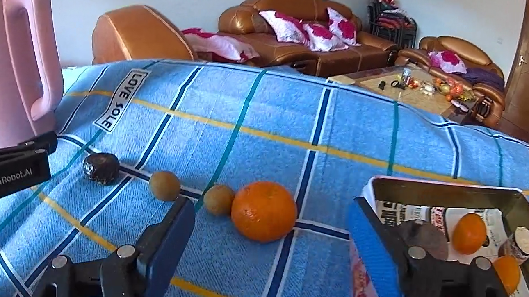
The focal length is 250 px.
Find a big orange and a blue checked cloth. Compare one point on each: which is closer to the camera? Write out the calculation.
Big orange: pixel (263, 211), depth ~ 16.3 cm
Blue checked cloth: pixel (308, 118), depth ~ 25.0 cm
Compare the depths: 16.3 < 25.0
Closer: big orange
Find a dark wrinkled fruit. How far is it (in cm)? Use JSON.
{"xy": [101, 168], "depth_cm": 18.9}
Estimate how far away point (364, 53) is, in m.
2.497
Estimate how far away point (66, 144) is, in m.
0.224
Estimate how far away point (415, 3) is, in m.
3.133
